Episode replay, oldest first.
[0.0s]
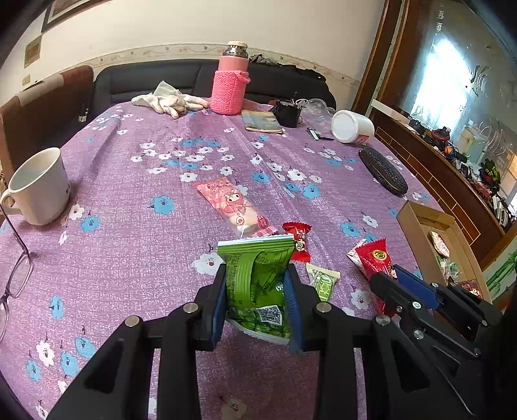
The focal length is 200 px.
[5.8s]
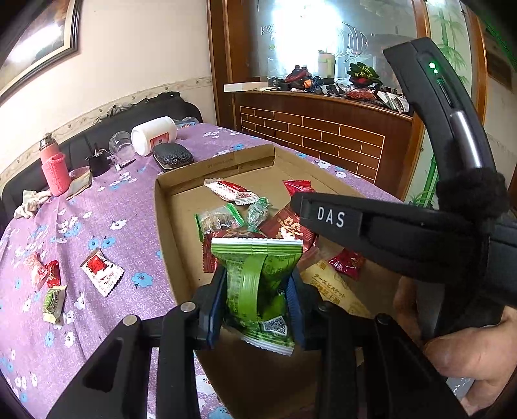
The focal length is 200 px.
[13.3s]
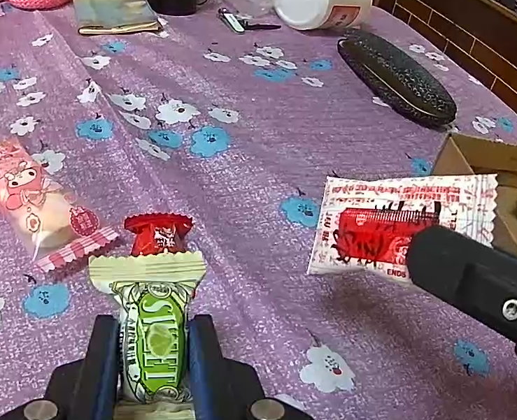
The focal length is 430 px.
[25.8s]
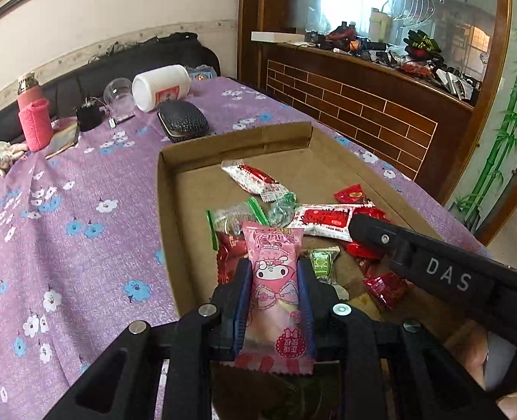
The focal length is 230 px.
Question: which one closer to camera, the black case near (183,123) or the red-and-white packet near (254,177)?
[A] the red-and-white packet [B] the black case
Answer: [A]

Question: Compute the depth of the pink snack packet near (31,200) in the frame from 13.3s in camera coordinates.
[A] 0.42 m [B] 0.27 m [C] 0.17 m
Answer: [C]

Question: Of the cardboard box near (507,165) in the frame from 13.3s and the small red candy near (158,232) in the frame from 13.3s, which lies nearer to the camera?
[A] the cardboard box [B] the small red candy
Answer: [B]

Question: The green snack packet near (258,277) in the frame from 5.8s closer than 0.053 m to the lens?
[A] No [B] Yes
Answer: [A]

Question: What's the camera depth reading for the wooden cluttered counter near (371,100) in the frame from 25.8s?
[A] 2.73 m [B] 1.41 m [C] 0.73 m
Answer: [C]

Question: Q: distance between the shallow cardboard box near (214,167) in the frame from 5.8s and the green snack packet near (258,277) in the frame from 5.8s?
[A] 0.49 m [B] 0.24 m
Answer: [B]

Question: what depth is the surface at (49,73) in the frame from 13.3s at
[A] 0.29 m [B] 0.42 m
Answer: [A]

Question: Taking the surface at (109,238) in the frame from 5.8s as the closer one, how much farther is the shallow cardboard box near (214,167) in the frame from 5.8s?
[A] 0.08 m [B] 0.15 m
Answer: [A]

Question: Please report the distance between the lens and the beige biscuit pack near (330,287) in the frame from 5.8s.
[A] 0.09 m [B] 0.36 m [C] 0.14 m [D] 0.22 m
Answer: [C]

